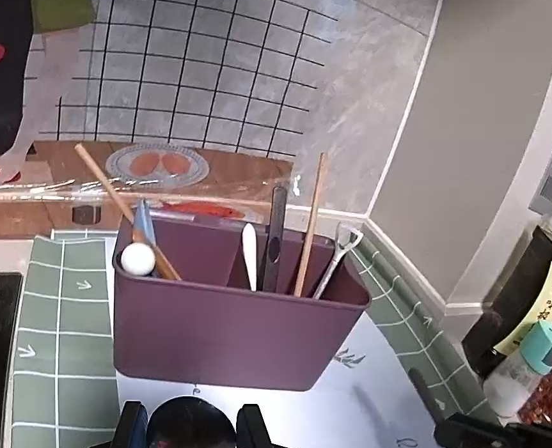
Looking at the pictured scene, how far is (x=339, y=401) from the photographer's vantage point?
330 mm

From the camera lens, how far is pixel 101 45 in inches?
13.39

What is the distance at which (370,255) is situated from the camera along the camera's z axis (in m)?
0.542

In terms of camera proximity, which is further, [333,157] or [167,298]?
[333,157]

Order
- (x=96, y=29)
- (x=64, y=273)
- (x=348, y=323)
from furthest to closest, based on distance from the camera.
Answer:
(x=64, y=273)
(x=96, y=29)
(x=348, y=323)

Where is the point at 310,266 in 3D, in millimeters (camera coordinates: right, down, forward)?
(31, 36, 346)

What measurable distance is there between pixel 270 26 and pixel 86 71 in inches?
7.83

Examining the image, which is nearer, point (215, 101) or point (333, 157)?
point (215, 101)

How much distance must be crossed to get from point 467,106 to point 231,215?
1.080 ft

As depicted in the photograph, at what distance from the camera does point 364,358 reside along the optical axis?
393 millimetres

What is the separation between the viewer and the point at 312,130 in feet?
1.597

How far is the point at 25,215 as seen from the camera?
37.7 cm

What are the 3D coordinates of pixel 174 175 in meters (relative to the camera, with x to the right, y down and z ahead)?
(-0.114, -0.058, 0.446)

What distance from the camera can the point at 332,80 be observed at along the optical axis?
461 millimetres

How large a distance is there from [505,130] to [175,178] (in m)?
0.386

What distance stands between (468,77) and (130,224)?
424 mm

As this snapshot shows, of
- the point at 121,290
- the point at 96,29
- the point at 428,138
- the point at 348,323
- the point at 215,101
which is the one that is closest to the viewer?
the point at 121,290

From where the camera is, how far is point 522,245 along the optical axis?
0.430m

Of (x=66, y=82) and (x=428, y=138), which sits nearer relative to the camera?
(x=66, y=82)

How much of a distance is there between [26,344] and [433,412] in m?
0.397

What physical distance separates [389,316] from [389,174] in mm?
202

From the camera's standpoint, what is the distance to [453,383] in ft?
1.275

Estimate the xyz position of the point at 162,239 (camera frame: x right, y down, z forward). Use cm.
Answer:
(-8.9, 1.2, 30.4)
